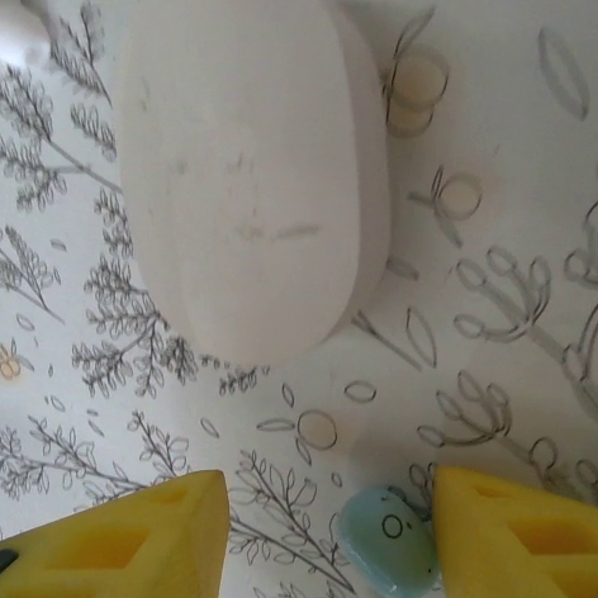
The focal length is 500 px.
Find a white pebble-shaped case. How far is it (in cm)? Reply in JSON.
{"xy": [251, 178], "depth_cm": 6.8}
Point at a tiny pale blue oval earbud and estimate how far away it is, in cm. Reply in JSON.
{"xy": [387, 558], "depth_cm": 9.3}
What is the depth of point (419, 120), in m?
0.083
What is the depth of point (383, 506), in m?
0.097
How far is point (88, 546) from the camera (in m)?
0.070
